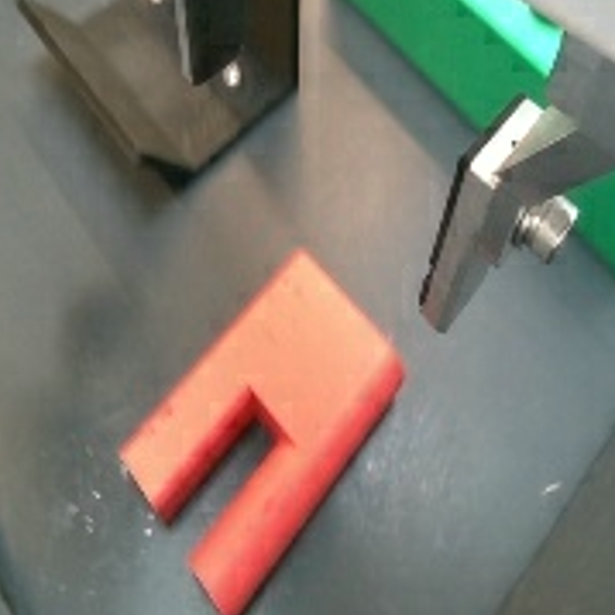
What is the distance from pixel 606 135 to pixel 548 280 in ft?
0.62

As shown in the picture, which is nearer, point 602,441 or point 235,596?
point 235,596

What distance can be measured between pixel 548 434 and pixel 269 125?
18.3 cm

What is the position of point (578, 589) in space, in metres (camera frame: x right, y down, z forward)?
(0.094, 0.074, 0.195)

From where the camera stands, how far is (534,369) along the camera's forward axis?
250 mm

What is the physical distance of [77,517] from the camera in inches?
8.55

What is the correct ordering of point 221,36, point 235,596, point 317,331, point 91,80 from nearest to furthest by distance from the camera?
point 221,36
point 235,596
point 317,331
point 91,80

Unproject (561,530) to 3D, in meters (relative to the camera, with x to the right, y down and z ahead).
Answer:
(0.098, 0.064, 0.214)

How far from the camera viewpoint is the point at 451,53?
0.29m

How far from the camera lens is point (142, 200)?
0.28m

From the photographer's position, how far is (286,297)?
23.2cm

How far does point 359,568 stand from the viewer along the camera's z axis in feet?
0.71

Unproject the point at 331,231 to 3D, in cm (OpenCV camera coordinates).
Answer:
(1.2, -2.9, 27.4)

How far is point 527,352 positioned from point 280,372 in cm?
11.8

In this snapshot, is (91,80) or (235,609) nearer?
(235,609)

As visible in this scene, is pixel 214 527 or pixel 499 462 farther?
pixel 499 462

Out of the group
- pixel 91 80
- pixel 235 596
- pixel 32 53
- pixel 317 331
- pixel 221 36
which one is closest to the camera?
pixel 221 36

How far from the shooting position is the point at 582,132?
94 millimetres

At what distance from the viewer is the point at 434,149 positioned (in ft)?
0.98

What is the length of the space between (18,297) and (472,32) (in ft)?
0.81

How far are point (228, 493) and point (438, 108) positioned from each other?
19.9 centimetres

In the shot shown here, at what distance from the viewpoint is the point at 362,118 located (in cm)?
30.4

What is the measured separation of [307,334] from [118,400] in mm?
87
